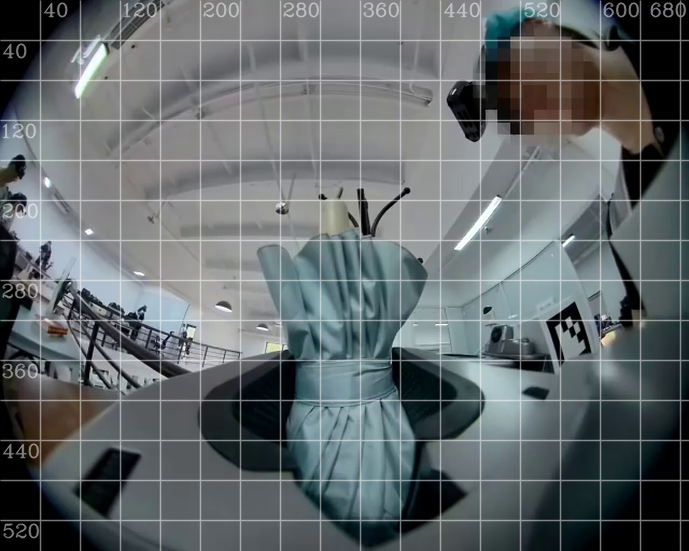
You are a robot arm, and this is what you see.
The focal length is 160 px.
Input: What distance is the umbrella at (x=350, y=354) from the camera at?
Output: 7 cm.
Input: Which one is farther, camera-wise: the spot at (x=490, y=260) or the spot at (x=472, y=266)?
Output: The spot at (x=472, y=266).
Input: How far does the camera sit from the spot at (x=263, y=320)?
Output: 592 cm.
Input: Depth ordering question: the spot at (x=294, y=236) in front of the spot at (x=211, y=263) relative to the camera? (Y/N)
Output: Y.
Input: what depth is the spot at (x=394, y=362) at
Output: 8 cm.
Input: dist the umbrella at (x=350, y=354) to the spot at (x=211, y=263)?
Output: 543 cm.
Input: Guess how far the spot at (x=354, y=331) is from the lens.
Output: 7 cm.
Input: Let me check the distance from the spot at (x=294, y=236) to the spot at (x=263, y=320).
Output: 433 cm.
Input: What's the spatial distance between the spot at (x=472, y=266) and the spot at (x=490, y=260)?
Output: 45 cm.
